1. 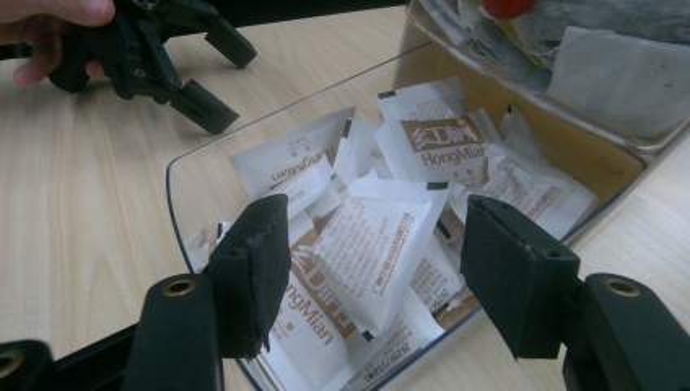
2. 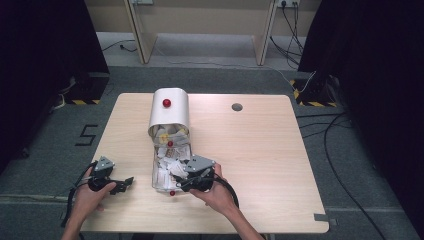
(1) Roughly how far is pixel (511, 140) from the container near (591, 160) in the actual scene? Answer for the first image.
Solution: 35 millimeters.
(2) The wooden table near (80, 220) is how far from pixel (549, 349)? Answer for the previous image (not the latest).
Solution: 235 millimeters.
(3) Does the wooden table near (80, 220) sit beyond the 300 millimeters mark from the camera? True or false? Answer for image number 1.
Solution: False.
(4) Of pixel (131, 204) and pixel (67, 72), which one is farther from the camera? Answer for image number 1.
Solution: Pixel (67, 72).
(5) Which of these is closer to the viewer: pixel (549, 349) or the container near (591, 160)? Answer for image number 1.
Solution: Pixel (549, 349).
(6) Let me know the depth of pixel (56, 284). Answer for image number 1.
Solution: 178 millimeters.
